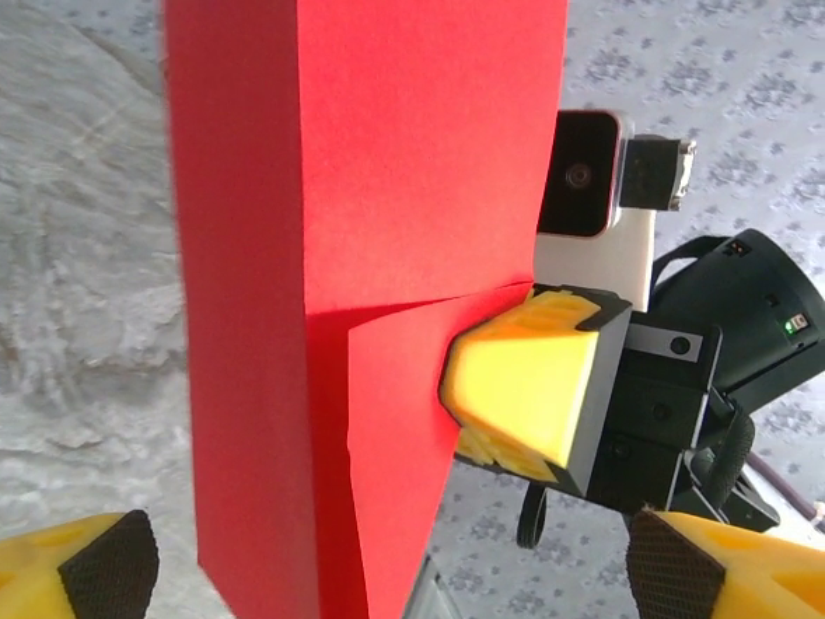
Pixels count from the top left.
Input: What's the camera depth reading for the red sheet seen at (363, 143)? Answer in m. Leave out the unit.
Output: 0.093
Input: To point directly at the red sheet seen at (363, 143), which way does the arm need to shift in the wrist camera view, upward or downward?
Output: up
Input: sideways move needed to align with the red sheet seen at (363, 143)? Answer in m.
Output: left by 0.005
